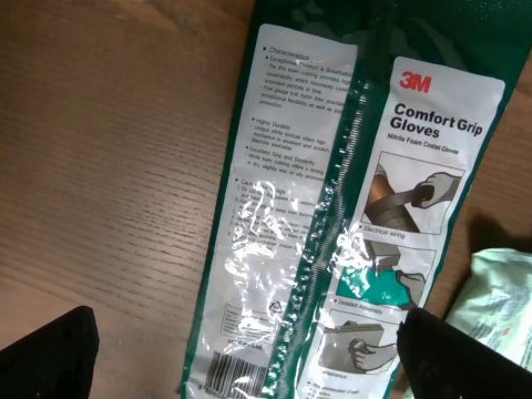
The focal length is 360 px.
Reading the photo row by row from the bottom, which of the package seen at column 379, row 78 or the barcode seen at column 236, row 377 would you reach first? Answer: The barcode
If the hand sits mid-frame, which side of it, left or right, has more room to spare because of the package seen at column 379, row 78? Answer: Left
To keep a tool well away from the package seen at column 379, row 78, on which side of the barcode seen at column 236, row 377 should it wait, left or right in the image? Answer: Left
